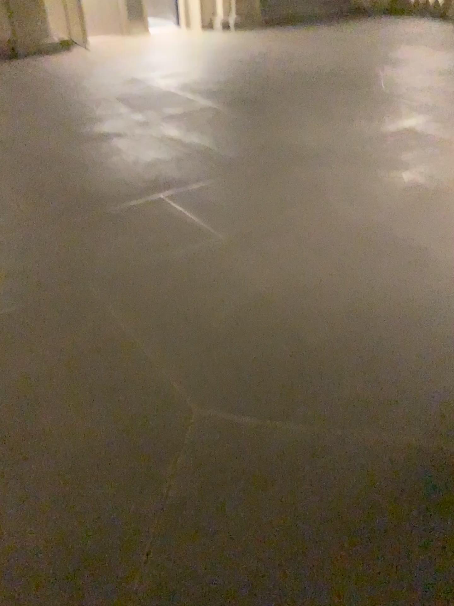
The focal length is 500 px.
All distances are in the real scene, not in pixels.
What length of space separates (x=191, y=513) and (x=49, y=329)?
1.08 metres

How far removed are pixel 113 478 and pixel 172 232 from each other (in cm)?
160

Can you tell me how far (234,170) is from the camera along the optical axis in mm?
3568

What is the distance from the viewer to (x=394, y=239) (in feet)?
8.77

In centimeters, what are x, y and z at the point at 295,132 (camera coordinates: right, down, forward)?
(59, -139, 427)

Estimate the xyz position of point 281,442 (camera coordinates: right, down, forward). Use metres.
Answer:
(0.17, 0.46, 1.59)

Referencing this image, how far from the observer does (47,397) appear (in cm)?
179

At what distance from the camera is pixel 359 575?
1245mm

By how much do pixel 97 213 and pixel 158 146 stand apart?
126 cm

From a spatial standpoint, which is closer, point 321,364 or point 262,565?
point 262,565

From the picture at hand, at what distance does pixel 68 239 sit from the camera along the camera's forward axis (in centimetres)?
280

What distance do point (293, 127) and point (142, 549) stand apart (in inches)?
151

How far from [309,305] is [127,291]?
0.84m

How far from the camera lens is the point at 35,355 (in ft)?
6.53

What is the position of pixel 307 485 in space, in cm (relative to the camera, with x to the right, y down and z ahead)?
(24, 54, 146)

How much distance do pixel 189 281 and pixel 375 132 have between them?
2637 mm

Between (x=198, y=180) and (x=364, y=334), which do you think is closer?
(x=364, y=334)

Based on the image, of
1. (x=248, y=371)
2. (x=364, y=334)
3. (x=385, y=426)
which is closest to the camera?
(x=385, y=426)

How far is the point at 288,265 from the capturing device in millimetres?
2484

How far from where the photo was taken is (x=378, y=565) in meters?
1.26

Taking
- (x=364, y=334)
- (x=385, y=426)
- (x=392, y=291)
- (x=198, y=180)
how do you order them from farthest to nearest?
1. (x=198, y=180)
2. (x=392, y=291)
3. (x=364, y=334)
4. (x=385, y=426)

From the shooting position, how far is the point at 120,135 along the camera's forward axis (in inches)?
173

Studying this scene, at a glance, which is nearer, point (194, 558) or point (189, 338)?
point (194, 558)
